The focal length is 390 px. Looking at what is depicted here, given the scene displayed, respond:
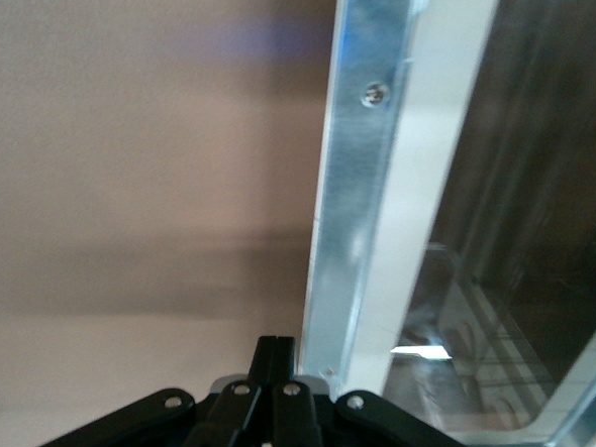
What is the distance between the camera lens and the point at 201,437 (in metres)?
0.08

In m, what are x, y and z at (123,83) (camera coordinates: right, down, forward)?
(-0.062, -0.050, 0.138)

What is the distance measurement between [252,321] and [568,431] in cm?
18.4

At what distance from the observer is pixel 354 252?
0.14 meters

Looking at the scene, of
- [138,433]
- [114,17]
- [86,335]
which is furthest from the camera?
[86,335]

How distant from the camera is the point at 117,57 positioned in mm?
133

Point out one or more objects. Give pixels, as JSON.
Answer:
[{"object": "dark glass", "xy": [525, 227]}]

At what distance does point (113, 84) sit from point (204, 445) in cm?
12.1

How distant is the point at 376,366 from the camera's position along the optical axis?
0.559 ft

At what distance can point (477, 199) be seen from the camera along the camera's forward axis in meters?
0.17

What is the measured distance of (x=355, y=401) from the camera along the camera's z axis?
0.336 ft

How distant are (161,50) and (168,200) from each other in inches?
2.32

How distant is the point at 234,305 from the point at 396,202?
0.11 m

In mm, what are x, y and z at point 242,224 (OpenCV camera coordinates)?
(-24, 0, 173)

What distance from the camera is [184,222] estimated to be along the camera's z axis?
0.560 feet

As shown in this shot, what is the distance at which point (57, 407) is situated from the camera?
9.14 inches

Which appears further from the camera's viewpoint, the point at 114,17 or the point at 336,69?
the point at 114,17

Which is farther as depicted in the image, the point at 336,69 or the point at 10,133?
the point at 10,133
